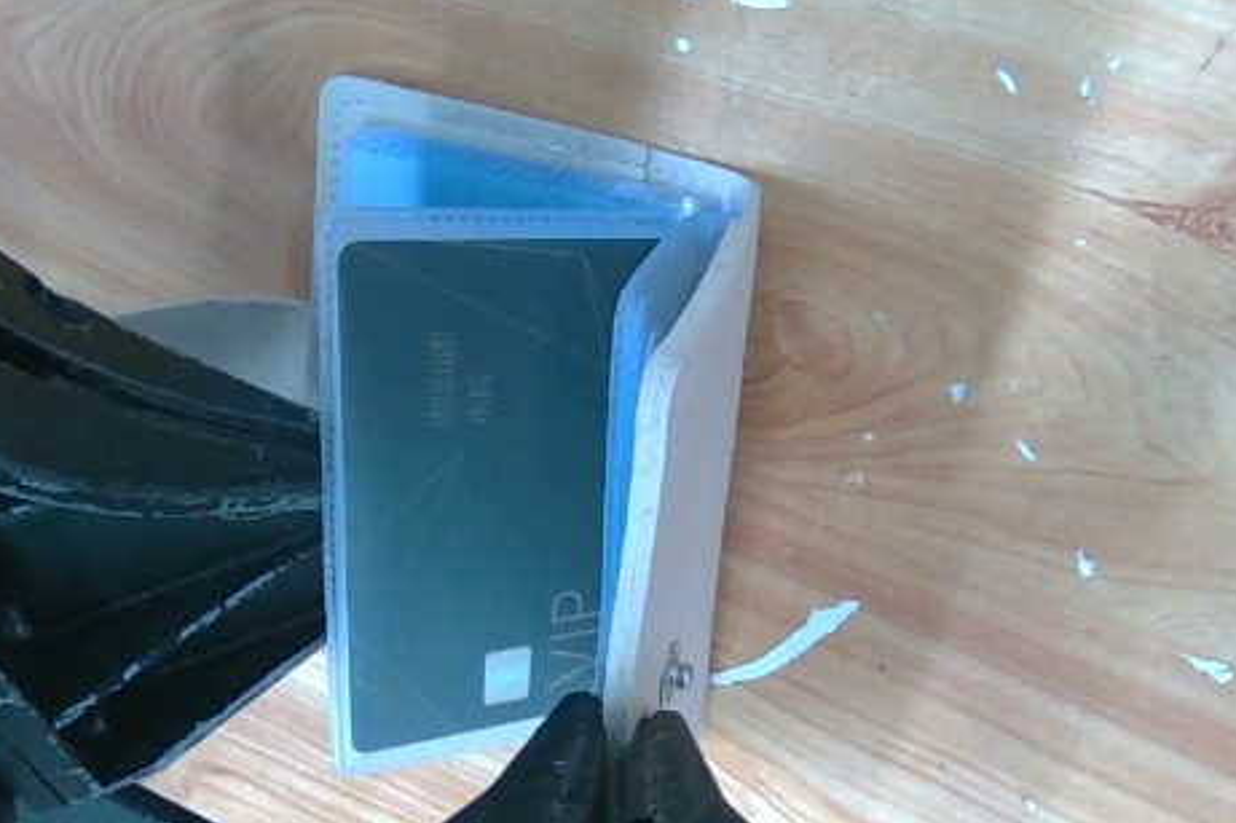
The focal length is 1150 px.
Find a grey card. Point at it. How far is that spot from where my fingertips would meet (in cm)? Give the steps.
Where the fingertips would meet: at (620, 723), depth ~ 14.9 cm
Grey card: at (475, 320), depth ~ 17.0 cm
Forward = object depth - fingertip depth = 17.0 - 14.9 = 2.1 cm
Right of the fingertips ~ -2.2 cm
Down from the fingertips ~ -5.7 cm
Straight-line distance = sqrt(forward**2 + right**2 + down**2) = sqrt(2.1**2 + (-2.2)**2 + (-5.7)**2) = 6.5 cm
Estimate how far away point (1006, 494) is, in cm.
18.4
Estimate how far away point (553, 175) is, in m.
0.190
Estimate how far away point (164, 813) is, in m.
0.294
